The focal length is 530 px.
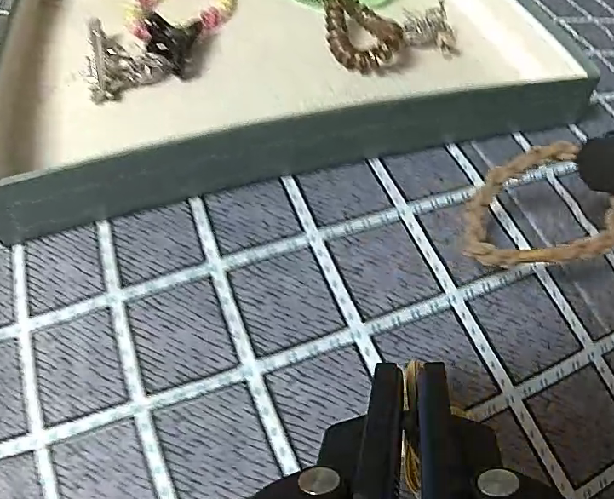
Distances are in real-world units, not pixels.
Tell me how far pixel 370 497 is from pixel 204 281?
0.417 feet

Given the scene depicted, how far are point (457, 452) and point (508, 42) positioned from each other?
11.01 inches

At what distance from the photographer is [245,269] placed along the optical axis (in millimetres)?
193

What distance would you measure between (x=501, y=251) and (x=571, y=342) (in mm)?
45

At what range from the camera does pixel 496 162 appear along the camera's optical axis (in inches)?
9.11

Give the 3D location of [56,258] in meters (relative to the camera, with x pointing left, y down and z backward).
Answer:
(0.100, 0.004, -0.192)

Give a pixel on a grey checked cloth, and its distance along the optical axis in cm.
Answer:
(65, 341), 17.3 cm

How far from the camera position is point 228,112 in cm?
23.6

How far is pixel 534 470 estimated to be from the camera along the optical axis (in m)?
0.150

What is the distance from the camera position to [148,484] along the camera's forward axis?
5.76 inches

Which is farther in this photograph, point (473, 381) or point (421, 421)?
point (473, 381)

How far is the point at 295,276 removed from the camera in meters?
0.192

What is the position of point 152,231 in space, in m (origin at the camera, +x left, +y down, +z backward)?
(0.061, -0.007, -0.201)

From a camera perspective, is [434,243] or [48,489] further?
[434,243]

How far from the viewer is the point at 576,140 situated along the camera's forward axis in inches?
9.69

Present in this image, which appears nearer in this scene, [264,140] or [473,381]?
[473,381]

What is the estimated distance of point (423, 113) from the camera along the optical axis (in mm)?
210

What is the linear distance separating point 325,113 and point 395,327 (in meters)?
0.083

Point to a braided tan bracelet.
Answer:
(490, 205)
